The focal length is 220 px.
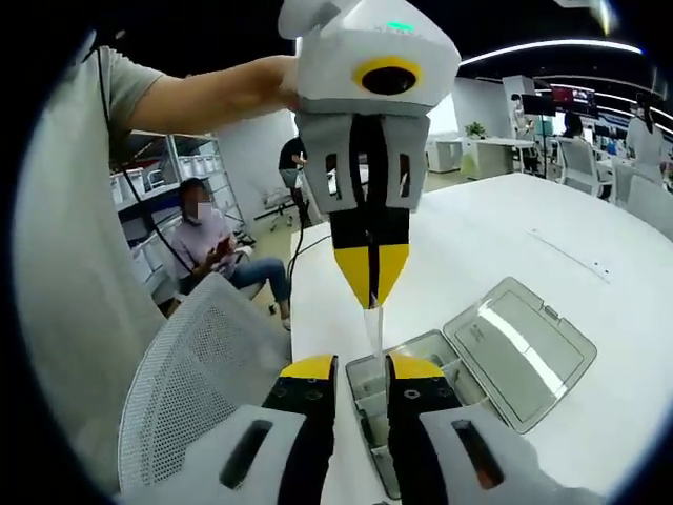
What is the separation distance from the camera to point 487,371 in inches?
7.01

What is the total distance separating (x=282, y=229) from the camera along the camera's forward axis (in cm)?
344.5

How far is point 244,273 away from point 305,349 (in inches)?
42.67

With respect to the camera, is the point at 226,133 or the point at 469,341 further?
the point at 226,133

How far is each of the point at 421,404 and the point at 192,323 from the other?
0.272 meters

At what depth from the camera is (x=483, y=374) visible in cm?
17.9

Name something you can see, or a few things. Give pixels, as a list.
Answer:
- clear lid (521, 352)
- ceiling light strip (548, 43)

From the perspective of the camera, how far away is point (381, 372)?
246mm

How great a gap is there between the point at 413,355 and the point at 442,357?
0.036m

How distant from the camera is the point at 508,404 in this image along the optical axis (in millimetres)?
137

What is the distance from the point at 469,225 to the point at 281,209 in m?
3.593

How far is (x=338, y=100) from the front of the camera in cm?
9.0

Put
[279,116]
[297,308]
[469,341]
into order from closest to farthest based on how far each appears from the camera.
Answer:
[469,341], [297,308], [279,116]

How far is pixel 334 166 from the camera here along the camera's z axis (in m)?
0.122

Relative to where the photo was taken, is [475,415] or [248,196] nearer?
[475,415]

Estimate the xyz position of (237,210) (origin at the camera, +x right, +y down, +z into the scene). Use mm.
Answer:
(-2086, -818, 3566)

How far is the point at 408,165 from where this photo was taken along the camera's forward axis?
12.5cm

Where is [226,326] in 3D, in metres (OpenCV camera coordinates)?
(-0.173, 0.097, 0.258)
